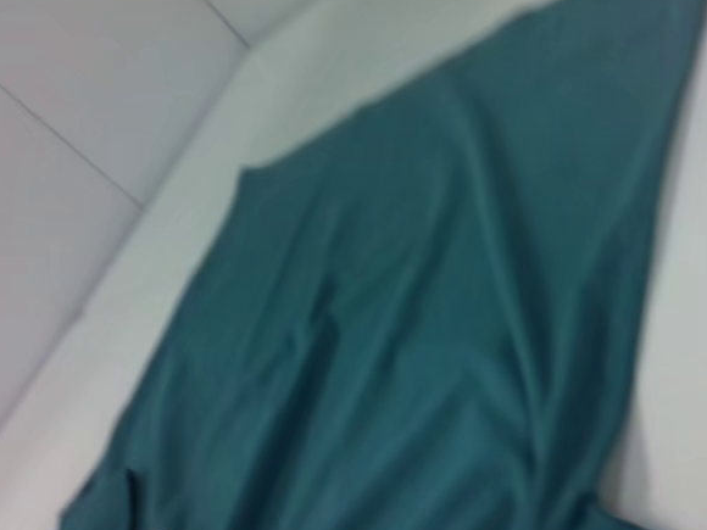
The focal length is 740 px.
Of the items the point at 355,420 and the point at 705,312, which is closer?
the point at 705,312

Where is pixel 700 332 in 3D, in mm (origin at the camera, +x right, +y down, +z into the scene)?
(139, 27, 298)

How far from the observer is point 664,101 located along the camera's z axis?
401 millimetres

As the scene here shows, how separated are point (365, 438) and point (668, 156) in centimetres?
21.2

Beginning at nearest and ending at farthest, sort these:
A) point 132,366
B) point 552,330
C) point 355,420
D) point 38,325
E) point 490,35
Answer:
point 552,330, point 355,420, point 490,35, point 132,366, point 38,325

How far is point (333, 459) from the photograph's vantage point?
0.399 m

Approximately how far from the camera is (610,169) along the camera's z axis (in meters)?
0.396

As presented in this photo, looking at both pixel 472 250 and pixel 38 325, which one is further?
pixel 38 325

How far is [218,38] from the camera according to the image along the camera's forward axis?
49.58 inches

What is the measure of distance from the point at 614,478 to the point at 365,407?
15.6 centimetres

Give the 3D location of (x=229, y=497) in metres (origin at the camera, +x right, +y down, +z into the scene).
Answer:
(-0.074, 0.139, 0.444)

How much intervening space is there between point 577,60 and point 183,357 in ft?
1.275

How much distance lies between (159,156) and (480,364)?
884 mm

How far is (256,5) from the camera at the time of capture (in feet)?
3.975

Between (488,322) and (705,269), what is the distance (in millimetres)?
108

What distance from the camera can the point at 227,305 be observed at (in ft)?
2.113

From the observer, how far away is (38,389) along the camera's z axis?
35.57 inches

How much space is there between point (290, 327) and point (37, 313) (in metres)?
0.571

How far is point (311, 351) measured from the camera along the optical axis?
1.565 feet

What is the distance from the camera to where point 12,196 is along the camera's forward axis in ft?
3.212

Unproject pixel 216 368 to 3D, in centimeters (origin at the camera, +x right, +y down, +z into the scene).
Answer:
(-10.6, 8.0, 57.5)

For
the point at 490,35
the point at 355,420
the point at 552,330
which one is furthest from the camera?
the point at 490,35

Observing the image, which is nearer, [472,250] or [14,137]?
[472,250]
